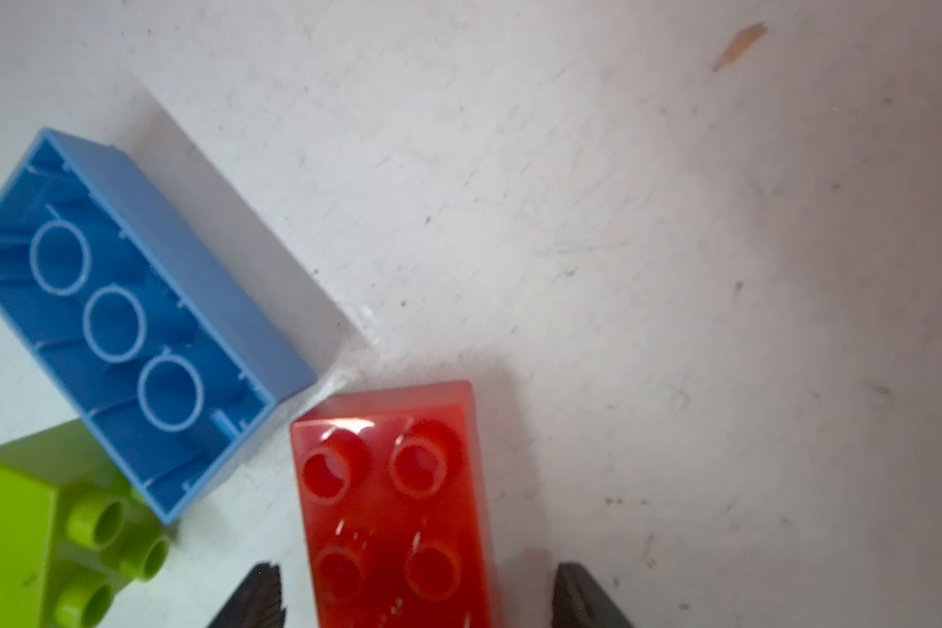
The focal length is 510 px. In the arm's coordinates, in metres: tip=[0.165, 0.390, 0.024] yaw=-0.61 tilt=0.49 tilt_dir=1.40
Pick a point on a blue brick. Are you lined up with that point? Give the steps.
Blue brick: at (160, 348)
Where the gripper would land: (405, 591)
Gap right in the image ≈ -0.046 m
Gap up in the image ≈ 0.043 m
Image right, in the arm's axes = (cos(yaw), sin(yaw)) = (cos(-0.61), sin(-0.61)) = (0.820, -0.573)
Image up, in the arm's axes = (-sin(yaw), cos(yaw)) = (0.573, 0.820)
Move = gap right × image right + gap up × image up = -0.046 × (0.820, -0.573) + 0.043 × (0.573, 0.820) = (-0.013, 0.062) m
Target = tip + move = (0.165, 0.390) + (-0.013, 0.062) = (0.152, 0.452) m
Length of the move = √((-0.013)² + 0.062²) = 0.063 m
Lined up (within 0.02 m)? 0.063 ≥ 0.02, so no
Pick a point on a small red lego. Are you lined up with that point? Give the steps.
Small red lego: at (385, 448)
Where the gripper would land: (405, 591)
Gap right in the image ≈ -0.001 m
Gap up in the image ≈ 0.028 m
Image right, in the arm's axes = (cos(yaw), sin(yaw)) = (cos(-0.61), sin(-0.61)) = (0.820, -0.573)
Image up, in the arm's axes = (-sin(yaw), cos(yaw)) = (0.573, 0.820)
Move = gap right × image right + gap up × image up = -0.001 × (0.820, -0.573) + 0.028 × (0.573, 0.820) = (0.015, 0.024) m
Target = tip + move = (0.165, 0.390) + (0.015, 0.024) = (0.180, 0.414) m
Length of the move = √(0.015² + 0.024²) = 0.028 m
Lined up (within 0.02 m)? 0.028 ≥ 0.02, so no
